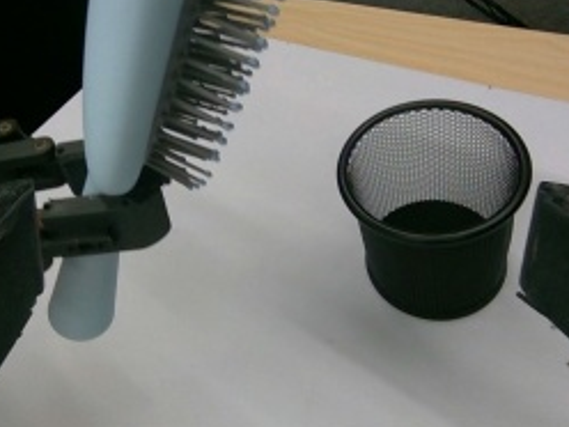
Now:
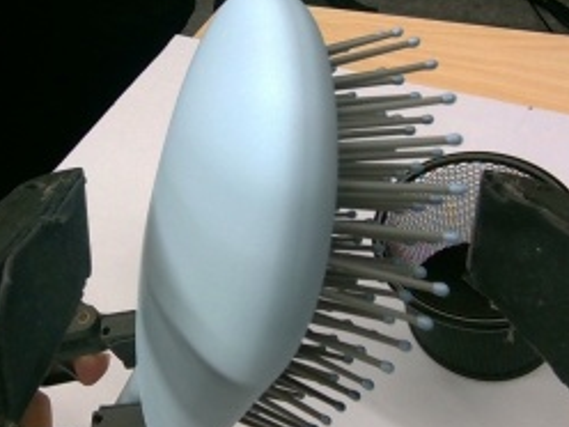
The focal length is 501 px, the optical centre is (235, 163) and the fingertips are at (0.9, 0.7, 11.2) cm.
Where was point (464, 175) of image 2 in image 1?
[431, 124]
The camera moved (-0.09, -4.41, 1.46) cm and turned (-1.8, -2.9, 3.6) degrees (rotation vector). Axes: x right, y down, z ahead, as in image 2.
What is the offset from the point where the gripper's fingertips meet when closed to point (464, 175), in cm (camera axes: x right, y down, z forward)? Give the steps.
Same point in image 1: (431, 124)
Lens distortion: small
Without the rotation = (431, 124) rotated by (1.8, 2.9, -3.6) degrees = (458, 94)
Shift in y = 94 - 175 = -81 px
Pixels from centre = 94 - 163 = -69 px
Depth = (focal length * move down - pixels from centre * move ahead) / shift = (501 * (-4.41) - (-69) * 1.46) / (-81) = (-2209.41 - (-100.74)) / (-81) = -2108.67 / (-81) = 26.0 cm
Right of the camera = (x - centre x) * depth / focal length = (464 - 235) * 26.0 / 501 = 11.9 cm
Down from the camera = (y - centre y) * depth / focal length = (175 - 163) * 26.0 / 501 = 0.6 cm
Offset = (right, down, depth) - fingertips = (11.9, 0.6, 26.0) - (0.9, 0.7, 11.2) = (11.0, -0.1, 14.8) cm
If I closed now, would that point be between the fingertips? no
